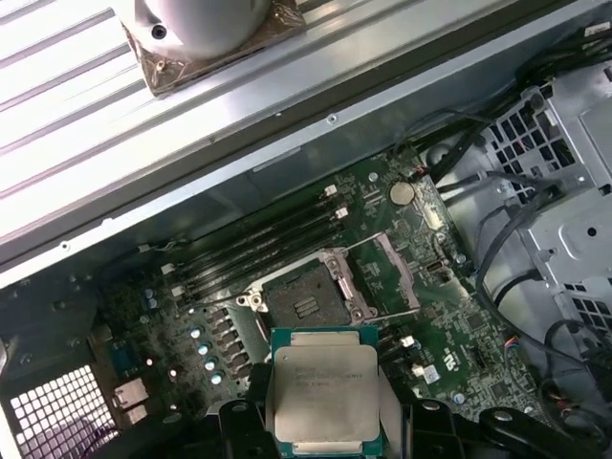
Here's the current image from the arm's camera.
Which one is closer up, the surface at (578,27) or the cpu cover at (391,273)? The surface at (578,27).
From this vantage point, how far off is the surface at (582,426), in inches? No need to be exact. Approx. 12 inches.
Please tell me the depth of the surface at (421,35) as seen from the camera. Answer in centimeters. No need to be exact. Approx. 35 centimeters.
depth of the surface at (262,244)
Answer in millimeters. Approx. 321 millimeters.
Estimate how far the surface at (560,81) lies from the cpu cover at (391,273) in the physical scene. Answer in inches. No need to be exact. Approx. 7 inches.
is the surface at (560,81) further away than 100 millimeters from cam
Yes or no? Yes.
